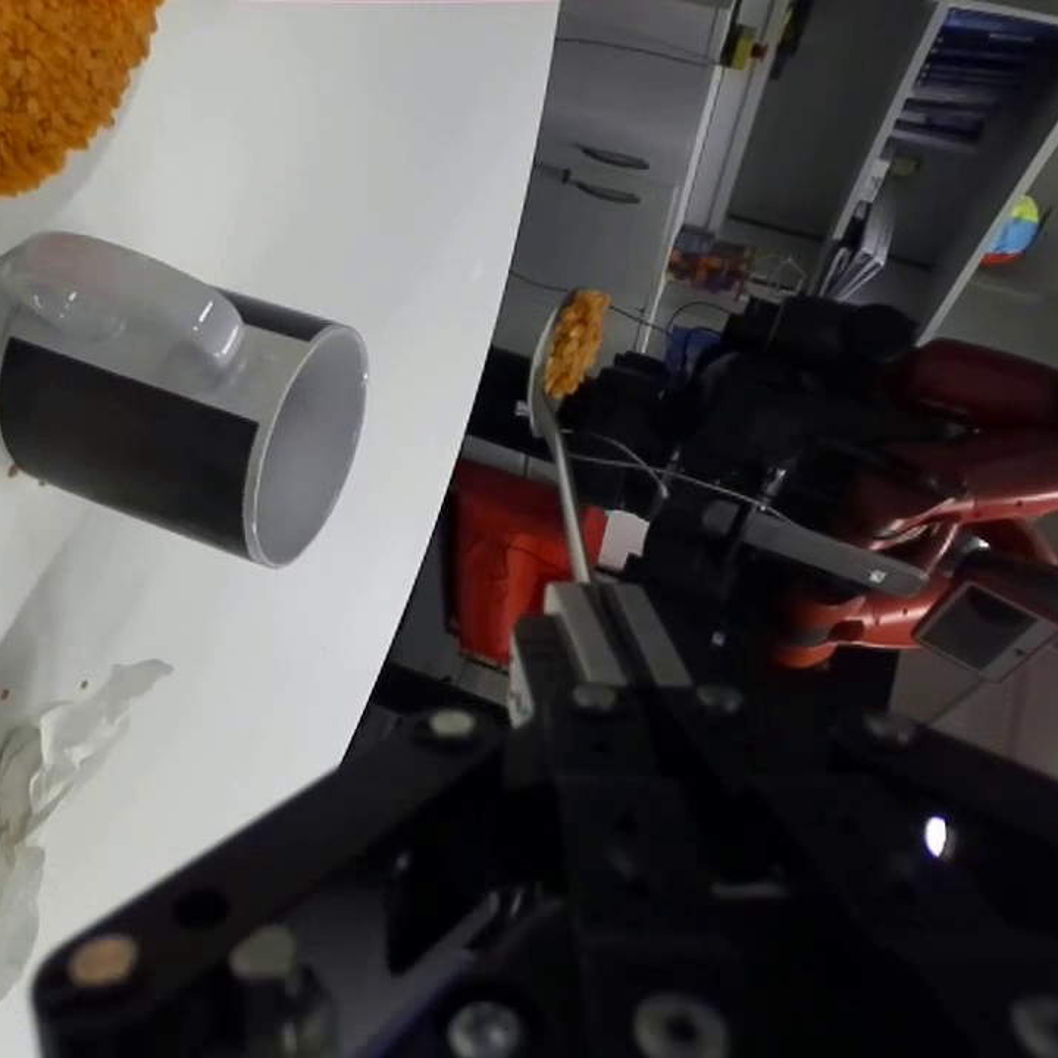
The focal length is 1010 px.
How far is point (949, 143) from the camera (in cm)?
247.3
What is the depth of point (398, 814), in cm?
10.3
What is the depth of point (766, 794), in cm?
10.0
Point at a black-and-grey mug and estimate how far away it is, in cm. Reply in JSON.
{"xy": [127, 438], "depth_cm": 31.8}
